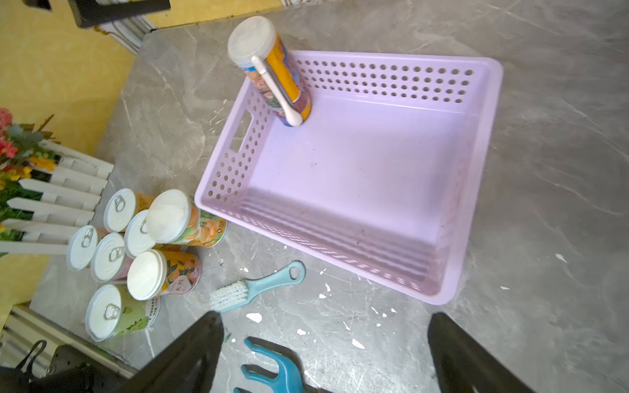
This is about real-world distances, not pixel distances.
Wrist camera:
distance from the spot at pixel x=226, y=172 to the spot at pixel x=146, y=36 - 23.9 inches
real distance the spot at pixel x=76, y=211 to the spot at pixel x=135, y=229 - 9.5 inches
the spot at pixel x=76, y=211 depth value - 18.8 inches
estimated depth of the spot at pixel x=350, y=32 - 16.7 inches
the spot at pixel x=135, y=229 minus the spot at pixel x=515, y=105 depth - 2.7 inches
camera-to-spot at pixel x=521, y=197 distance - 10.8 inches
